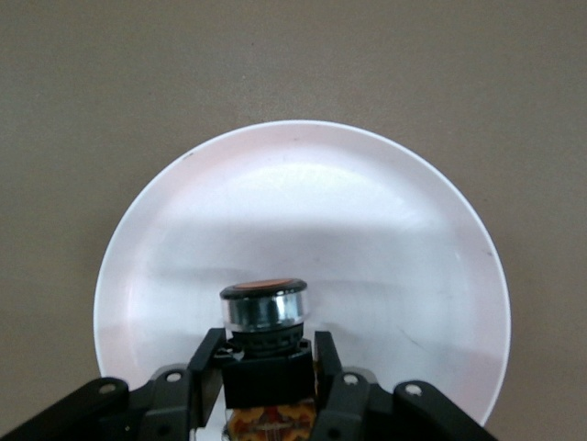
Find the pink plate. Give the pixel, then the depth in centimeters.
=> (303,202), 16.6cm
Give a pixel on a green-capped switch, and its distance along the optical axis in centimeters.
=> No green-capped switch in view.
Point to the orange switch.
=> (262,317)
What is the true 3D distance from the surface at (245,203) to the surface at (371,191) in centimeters?
=> 5.9
